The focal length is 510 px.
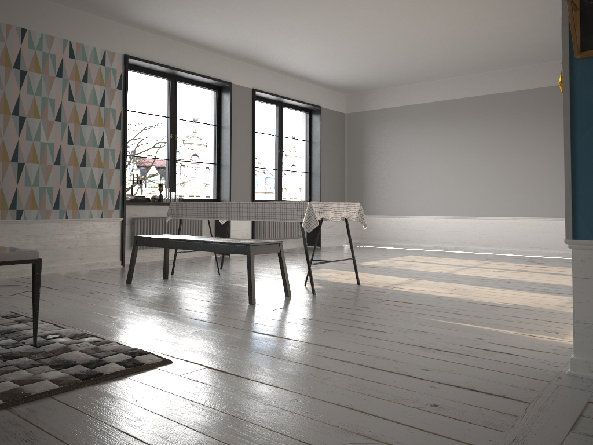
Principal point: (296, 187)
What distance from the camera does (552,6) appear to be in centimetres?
575

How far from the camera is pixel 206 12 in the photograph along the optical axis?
5.96 metres

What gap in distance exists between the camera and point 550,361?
2.45 metres

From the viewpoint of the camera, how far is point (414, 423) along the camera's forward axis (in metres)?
1.74

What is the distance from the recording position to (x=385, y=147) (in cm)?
968

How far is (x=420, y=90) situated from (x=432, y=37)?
2.50m

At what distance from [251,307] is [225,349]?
1.12 meters

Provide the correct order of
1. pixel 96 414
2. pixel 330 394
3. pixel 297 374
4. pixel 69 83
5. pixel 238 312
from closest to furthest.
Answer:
pixel 96 414 < pixel 330 394 < pixel 297 374 < pixel 238 312 < pixel 69 83

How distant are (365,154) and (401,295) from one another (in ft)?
19.3

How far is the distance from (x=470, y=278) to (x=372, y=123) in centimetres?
508

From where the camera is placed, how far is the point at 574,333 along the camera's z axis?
227 centimetres

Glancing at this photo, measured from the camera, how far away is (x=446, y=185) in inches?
351

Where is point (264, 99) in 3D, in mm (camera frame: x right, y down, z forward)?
(-535, -1483, 8686)

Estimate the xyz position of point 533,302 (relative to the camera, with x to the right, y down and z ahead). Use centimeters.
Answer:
(185, 90, 399)

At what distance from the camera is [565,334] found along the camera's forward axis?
2999mm

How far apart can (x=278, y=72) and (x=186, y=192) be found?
1524 inches

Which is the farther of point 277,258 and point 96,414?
point 277,258

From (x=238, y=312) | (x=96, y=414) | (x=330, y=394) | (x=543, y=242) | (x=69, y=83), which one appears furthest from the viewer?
(x=543, y=242)

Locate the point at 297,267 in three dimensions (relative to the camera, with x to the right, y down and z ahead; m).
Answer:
(0.02, 0.98, 6.24)

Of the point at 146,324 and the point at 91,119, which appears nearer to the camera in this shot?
the point at 146,324

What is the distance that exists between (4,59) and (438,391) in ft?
17.3

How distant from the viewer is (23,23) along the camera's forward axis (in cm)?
544

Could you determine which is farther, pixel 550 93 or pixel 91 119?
pixel 550 93
